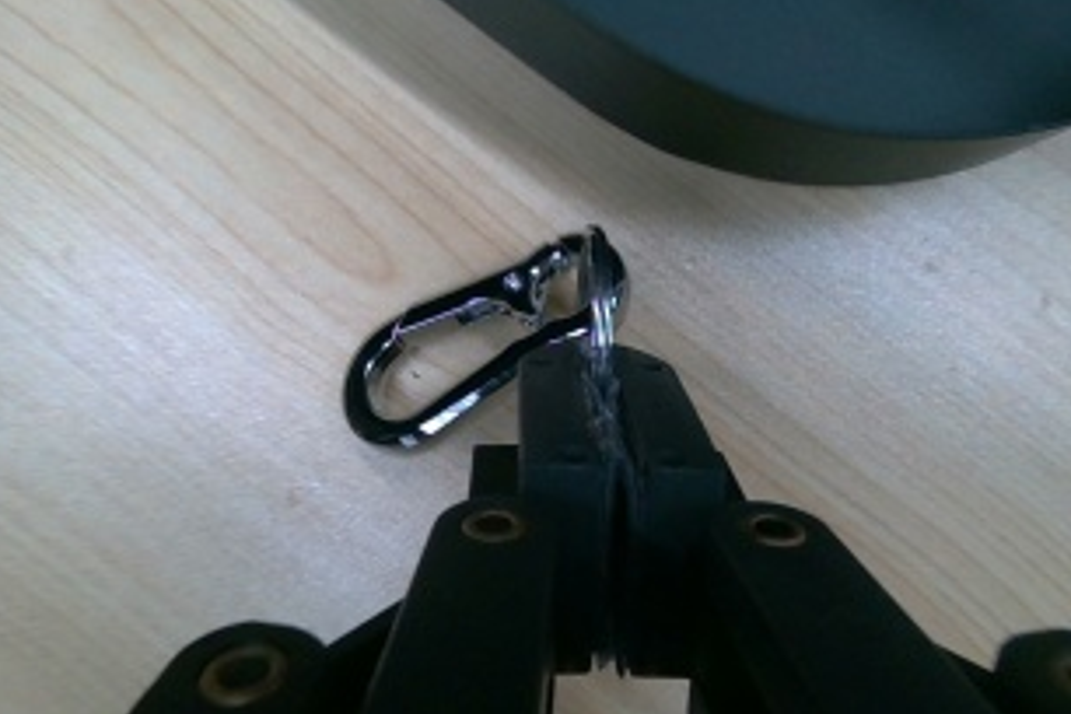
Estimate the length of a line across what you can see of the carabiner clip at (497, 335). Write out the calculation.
Physical span ≈ 5.1 cm
Opposite edges: (347, 408), (624, 274)
Span in the image = √((624 − 347)² + (408 − 274)²) = 308 px
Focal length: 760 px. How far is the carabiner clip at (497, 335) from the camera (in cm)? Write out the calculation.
Distance = focal length × physical span / span in the image = 760 × 5.1 / 308 = 12.6 cm
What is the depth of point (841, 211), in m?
0.126
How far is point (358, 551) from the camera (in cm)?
12.8
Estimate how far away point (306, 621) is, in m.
0.128
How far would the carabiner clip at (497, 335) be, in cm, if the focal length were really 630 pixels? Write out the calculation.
Distance = focal length × physical span / span in the image = 630 × 5.1 / 308 = 10.4 cm
